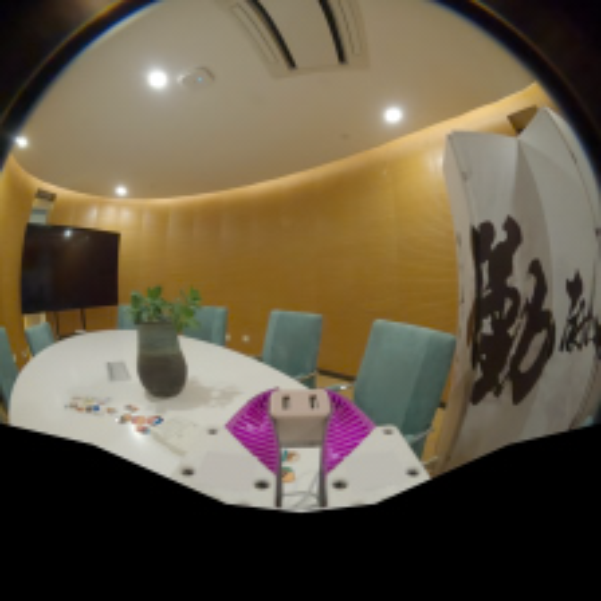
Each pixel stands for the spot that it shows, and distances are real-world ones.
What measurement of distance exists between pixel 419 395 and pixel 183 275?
3.70 metres

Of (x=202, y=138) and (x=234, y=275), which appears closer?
(x=202, y=138)

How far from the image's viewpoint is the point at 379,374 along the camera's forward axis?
3.242 feet

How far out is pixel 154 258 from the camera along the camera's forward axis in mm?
3306

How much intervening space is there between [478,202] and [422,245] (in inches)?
58.24

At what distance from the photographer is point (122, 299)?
116.96 inches

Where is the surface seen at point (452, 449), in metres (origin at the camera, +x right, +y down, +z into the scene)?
(0.727, 0.721, 0.759)

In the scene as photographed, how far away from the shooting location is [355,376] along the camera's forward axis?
8.738ft

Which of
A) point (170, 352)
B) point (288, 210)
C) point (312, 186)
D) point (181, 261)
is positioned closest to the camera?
point (170, 352)

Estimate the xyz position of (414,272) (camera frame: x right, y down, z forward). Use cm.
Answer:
(112.3, -27.0, 212.4)

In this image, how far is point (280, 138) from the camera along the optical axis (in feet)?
6.73

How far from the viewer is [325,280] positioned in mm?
2876

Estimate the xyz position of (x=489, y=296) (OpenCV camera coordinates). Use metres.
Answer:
(0.724, -0.012, 0.678)

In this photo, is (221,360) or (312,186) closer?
(221,360)

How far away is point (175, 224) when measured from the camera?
342.6 centimetres

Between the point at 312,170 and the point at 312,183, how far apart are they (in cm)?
20.0

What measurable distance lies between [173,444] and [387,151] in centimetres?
296.0

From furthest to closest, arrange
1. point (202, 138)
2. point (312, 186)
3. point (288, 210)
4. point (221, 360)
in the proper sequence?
1. point (288, 210)
2. point (312, 186)
3. point (202, 138)
4. point (221, 360)

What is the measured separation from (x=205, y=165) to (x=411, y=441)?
327.2cm

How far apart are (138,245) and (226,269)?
1.65 metres

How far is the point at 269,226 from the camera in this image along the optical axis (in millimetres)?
3325

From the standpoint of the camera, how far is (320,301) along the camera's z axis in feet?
9.72
